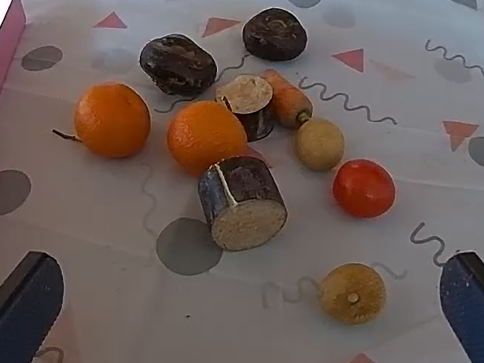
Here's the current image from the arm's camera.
If an object sitting exactly at the photo's centre swapped places with the small tan round fruit at pixel (352, 293), which way would the small tan round fruit at pixel (352, 293) move, right or left?
Left
Which of the small red fruit at pixel (363, 188) or the small tan round fruit at pixel (352, 293) leaves more empty space between itself and the top of the image?
The small tan round fruit
